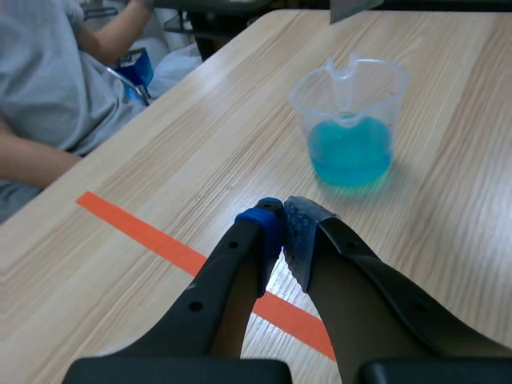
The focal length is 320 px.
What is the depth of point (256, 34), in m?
0.584
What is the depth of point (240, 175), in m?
0.340
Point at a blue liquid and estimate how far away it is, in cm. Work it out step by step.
Pixel: (353, 156)
Edge pixels: (310, 155), (391, 149)
Size in pixels = sqrt((391 - 310)**2 + (155 - 149)**2) = 81 px
Physical size ~ 7.0 cm
Distance = focal length * physical size / size in pixels = 320 * 7.0 / 81 = 27.7 cm
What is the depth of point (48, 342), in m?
0.255
